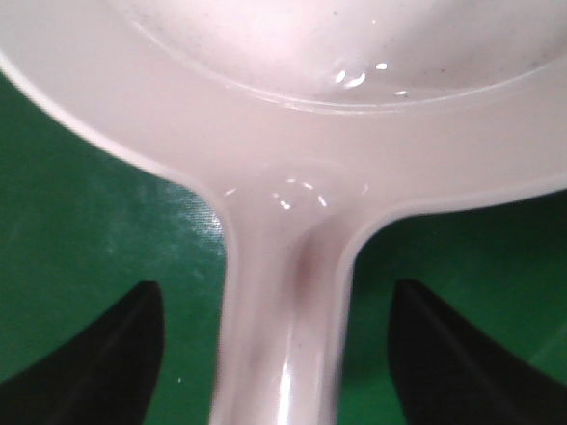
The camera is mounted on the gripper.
Depth to the dustpan handle at (x=279, y=370), please.
(A) 51 mm (B) 112 mm
(B)
Estimate how far from the lens the surface at (x=560, y=112) is.
(A) 181 mm (B) 302 mm (C) 503 mm (D) 108 mm
(D)
Next: depth of the surface at (x=175, y=343) minus depth of the surface at (x=310, y=375).
(A) 102 mm (B) 61 mm
(A)
Which is nearer to the camera, would you say: the surface at (x=43, y=234) or the surface at (x=256, y=228)?
(A) the surface at (x=256, y=228) (B) the surface at (x=43, y=234)
(A)
Compute the depth of the surface at (x=447, y=315) in camera coordinates.
(A) 98 mm (B) 368 mm (C) 51 mm (D) 190 mm
(A)
